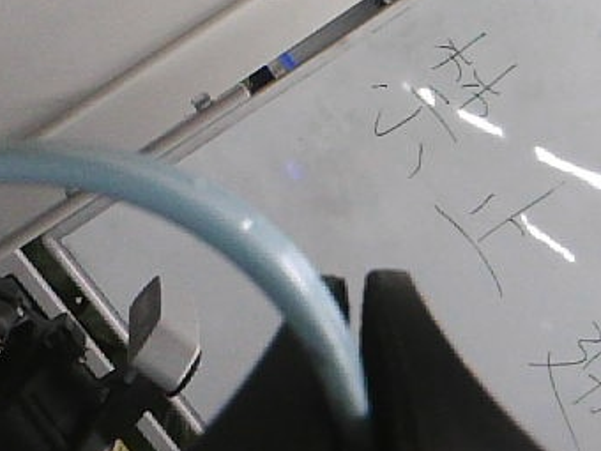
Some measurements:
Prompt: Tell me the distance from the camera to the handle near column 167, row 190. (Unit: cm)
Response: Somewhere near 8.8 cm.

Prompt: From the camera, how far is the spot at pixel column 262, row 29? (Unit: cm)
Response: Depth: 139.1 cm.

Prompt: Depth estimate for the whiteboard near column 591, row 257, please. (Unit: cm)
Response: Roughly 122.7 cm.

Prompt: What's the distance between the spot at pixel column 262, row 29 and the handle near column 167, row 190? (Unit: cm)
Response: Around 134.0 cm.

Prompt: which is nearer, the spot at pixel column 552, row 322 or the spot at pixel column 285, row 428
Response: It looks like the spot at pixel column 285, row 428 is nearer.

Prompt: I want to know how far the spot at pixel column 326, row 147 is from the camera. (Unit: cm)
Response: I'd estimate 114.5 cm.

